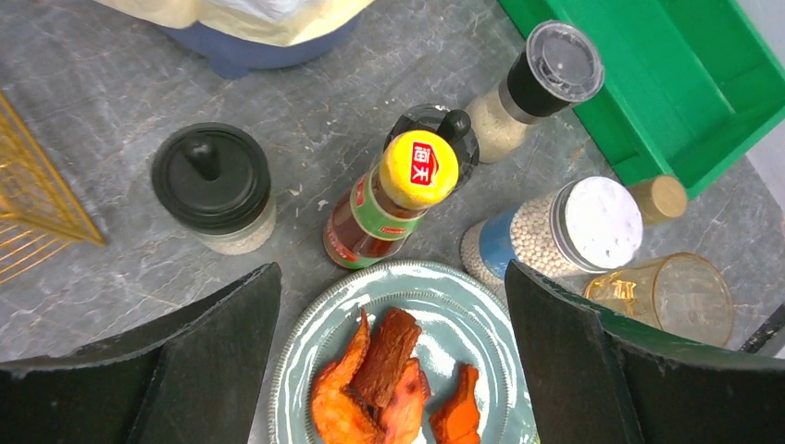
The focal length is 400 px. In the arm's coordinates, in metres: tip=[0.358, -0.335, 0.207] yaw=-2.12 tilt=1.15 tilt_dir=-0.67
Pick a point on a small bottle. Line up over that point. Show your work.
Small bottle: at (377, 215)
Spot straight below the gripper: (339, 303)
Offset right in the picture ≈ 0.002 m
Offset up in the picture ≈ 0.035 m
Picture right, in the arm's axes = (cos(yaw), sin(yaw)) = (cos(-2.12), sin(-2.12)) = (-0.522, -0.853)
Picture up, in the arm's axes = (-sin(yaw), cos(yaw)) = (0.853, -0.522)
Move = offset right * picture right + offset up * picture up = 0.002 * (-0.522, -0.853) + 0.035 * (0.853, -0.522) = (0.029, -0.020) m
Goal = tip + move = (0.358, -0.335) + (0.029, -0.020) = (0.387, -0.355) m
Length of the move = sqrt(0.029^2 + (-0.020)^2) = 0.035 m
Already lined up (within 0.02 m)? 0.035 >= 0.02, so no
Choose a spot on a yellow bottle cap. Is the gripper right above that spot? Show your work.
Yellow bottle cap: at (417, 166)
Spot straight below the gripper: (339, 303)
Offset right in the picture ≈ 0.011 m
Offset up in the picture ≈ 0.045 m
Picture right, in the arm's axes = (cos(yaw), sin(yaw)) = (cos(-2.12), sin(-2.12)) = (-0.522, -0.853)
Picture up, in the arm's axes = (-sin(yaw), cos(yaw)) = (0.853, -0.522)
Move = offset right * picture right + offset up * picture up = 0.011 * (-0.522, -0.853) + 0.045 * (0.853, -0.522) = (0.033, -0.033) m
Goal = tip + move = (0.358, -0.335) + (0.033, -0.033) = (0.391, -0.368) m
Length of the move = sqrt(0.033^2 + (-0.033)^2) = 0.047 m
Lined up (within 0.02 m)? 0.047 >= 0.02, so no
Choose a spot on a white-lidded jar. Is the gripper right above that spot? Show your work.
White-lidded jar: at (570, 233)
Spot straight below the gripper: (339, 303)
Offset right in the picture ≈ 0.116 m
Offset up in the picture ≈ 0.032 m
Picture right, in the arm's axes = (cos(yaw), sin(yaw)) = (cos(-2.12), sin(-2.12)) = (-0.522, -0.853)
Picture up, in the arm's axes = (-sin(yaw), cos(yaw)) = (0.853, -0.522)
Move = offset right * picture right + offset up * picture up = 0.116 * (-0.522, -0.853) + 0.032 * (0.853, -0.522) = (-0.033, -0.116) m
Goal = tip + move = (0.358, -0.335) + (-0.033, -0.116) = (0.325, -0.451) m
Length of the move = sqrt((-0.033)^2 + (-0.116)^2) = 0.121 m
Lined up (within 0.02 m)? 0.121 >= 0.02, so no
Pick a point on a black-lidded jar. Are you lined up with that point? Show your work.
Black-lidded jar: at (211, 170)
Spot straight below the gripper: (339, 303)
Offset right in the picture ≈ -0.081 m
Offset up in the picture ≈ 0.059 m
Picture right, in the arm's axes = (cos(yaw), sin(yaw)) = (cos(-2.12), sin(-2.12)) = (-0.522, -0.853)
Picture up, in the arm's axes = (-sin(yaw), cos(yaw)) = (0.853, -0.522)
Move = offset right * picture right + offset up * picture up = -0.081 * (-0.522, -0.853) + 0.059 * (0.853, -0.522) = (0.093, 0.038) m
Goal = tip + move = (0.358, -0.335) + (0.093, 0.038) = (0.451, -0.297) m
Length of the move = sqrt(0.093^2 + 0.038^2) = 0.100 m
Lined up (within 0.02 m)? 0.100 >= 0.02, so no
